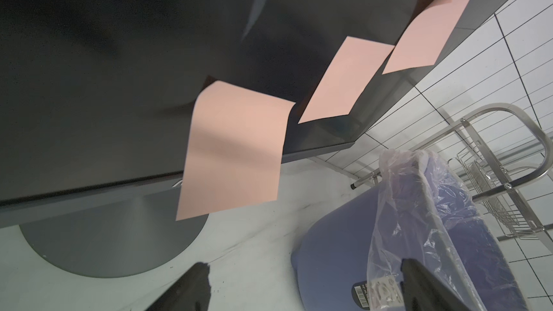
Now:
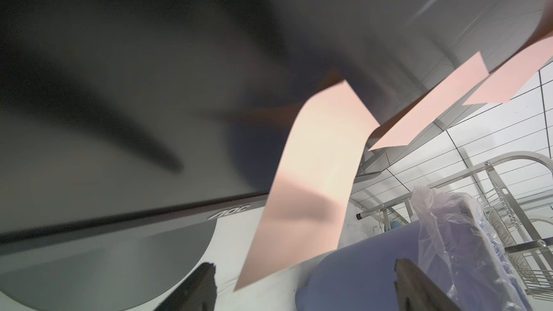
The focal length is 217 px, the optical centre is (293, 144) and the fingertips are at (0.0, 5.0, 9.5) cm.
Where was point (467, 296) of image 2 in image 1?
[408, 231]
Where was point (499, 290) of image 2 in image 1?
[428, 221]
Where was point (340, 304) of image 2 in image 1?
[322, 256]
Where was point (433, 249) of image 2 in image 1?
[384, 198]
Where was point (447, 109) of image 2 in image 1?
[369, 78]
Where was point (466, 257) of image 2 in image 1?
[407, 201]
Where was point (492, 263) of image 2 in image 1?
[425, 202]
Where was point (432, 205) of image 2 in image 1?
[393, 164]
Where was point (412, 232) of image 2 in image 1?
[377, 189]
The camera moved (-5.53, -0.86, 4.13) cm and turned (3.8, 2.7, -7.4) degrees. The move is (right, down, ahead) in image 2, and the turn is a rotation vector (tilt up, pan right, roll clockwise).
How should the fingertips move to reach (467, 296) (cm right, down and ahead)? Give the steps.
Match in image 1: (408, 231)
Lens distortion: small
Without the rotation = (408, 231) rotated by (-3.8, -2.7, 7.4) degrees = (386, 260)
Shift in x = 386 − 467 = -81 px
Pixels from centre = 386 − 293 = 93 px
Depth = (focal length × move right − pixels from centre × move ahead) ÷ shift = (217 × (-5.53) − 93 × 4.13) ÷ (-81) = (-1200.01 − 384.09) ÷ (-81) = -1584.1 ÷ (-81) = 19.6 cm
Right of the camera ≈ 15.8 cm
Down from the camera ≈ 12.9 cm
Offset = (right, down, depth) − fingertips = (15.8, 12.9, 19.6) − (0.0, 5.0, 9.5) = (15.8, 7.9, 10.1) cm
Between the fingers? no
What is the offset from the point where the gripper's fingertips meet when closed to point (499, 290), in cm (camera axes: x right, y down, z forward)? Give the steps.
Match in image 1: (428, 221)
Lens distortion: small
Without the rotation = (428, 221) rotated by (-3.8, -2.7, 7.4) degrees = (406, 252)
Shift in x = 406 − 499 = -93 px
Pixels from centre = 406 − 293 = 113 px
Depth = (focal length × move right − pixels from centre × move ahead) ÷ shift = (217 × (-5.53) − 113 × 4.13) ÷ (-93) = (-1200.01 − 466.69) ÷ (-93) = -1666.7 ÷ (-93) = 17.9 cm
Right of the camera ≈ 17.1 cm
Down from the camera ≈ 11.2 cm
Offset = (right, down, depth) − fingertips = (17.1, 11.2, 17.9) − (0.0, 5.0, 9.5) = (17.1, 6.2, 8.4) cm
Between the fingers? no
